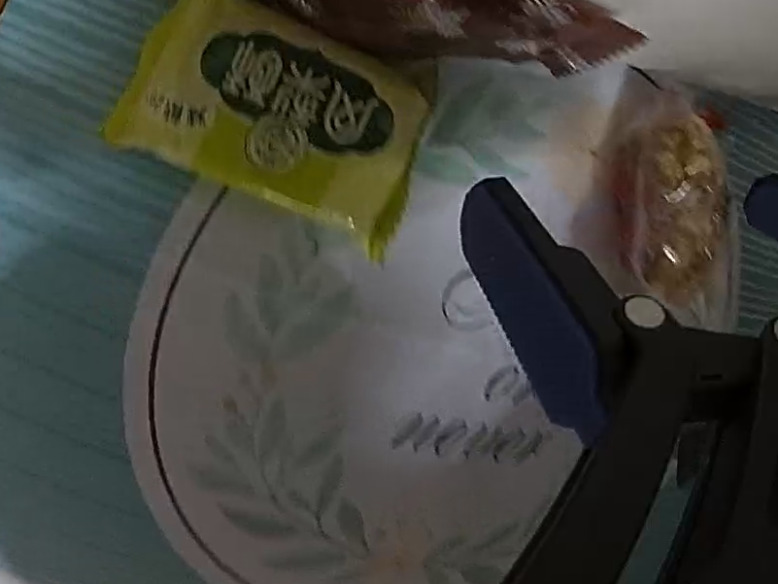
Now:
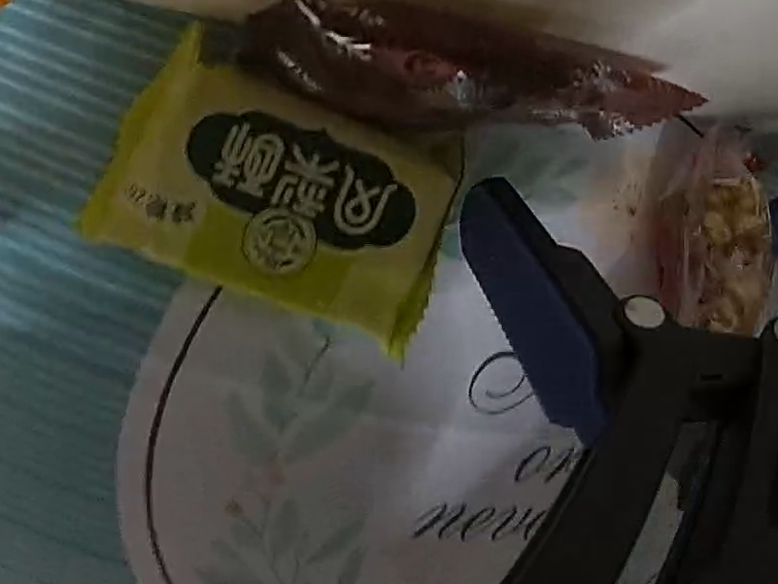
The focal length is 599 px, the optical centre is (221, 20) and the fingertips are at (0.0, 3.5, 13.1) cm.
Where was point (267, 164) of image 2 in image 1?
[269, 77]
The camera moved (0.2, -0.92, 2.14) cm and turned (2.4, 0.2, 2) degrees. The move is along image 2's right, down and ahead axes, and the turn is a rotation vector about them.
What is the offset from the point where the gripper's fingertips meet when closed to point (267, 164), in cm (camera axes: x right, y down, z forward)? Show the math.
Same point in image 1: (269, 77)
Lens distortion: small
With the camera's turn undone = (269, 77) rotated by (-2.4, -0.2, -2) degrees = (270, 101)
Disparity in y = 101 - 164 = -63 px
Pixels from centre = 101 - 20 = 81 px
Depth = (focal length * move down - pixels from centre * move ahead) / disparity = (599 * (-0.92) - 81 * 2.14) / (-63) = (-551.08 - 173.34) / (-63) = -724.42 / (-63) = 11.5 cm
Right of the camera = (x - centre x) * depth / focal length = (267 - 221) * 11.5 / 599 = 0.9 cm
Down from the camera = (y - centre y) * depth / focal length = (164 - 20) * 11.5 / 599 = 2.8 cm
From the fingertips = (right, down, depth) - fingertips = (0.9, 2.8, 11.5) - (0.0, 3.5, 13.1) = (0.9, -0.7, -1.6) cm
Would the fingertips close on that exact spot? maybe
